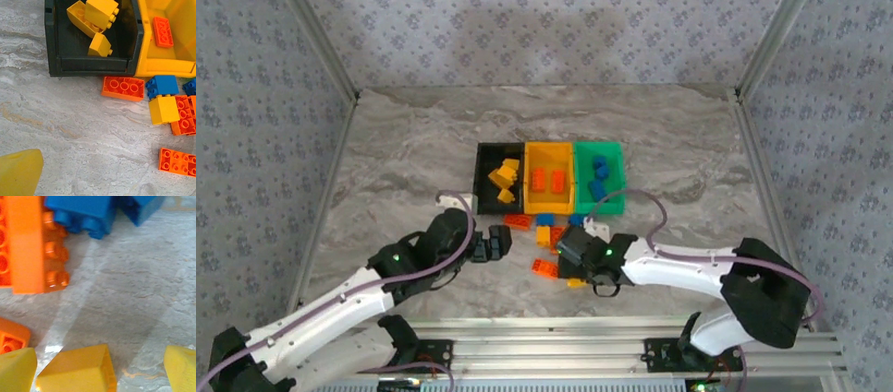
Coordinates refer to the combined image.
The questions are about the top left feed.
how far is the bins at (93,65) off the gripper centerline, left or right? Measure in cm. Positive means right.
-3.9

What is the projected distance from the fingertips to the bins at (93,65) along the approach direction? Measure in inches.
5.8

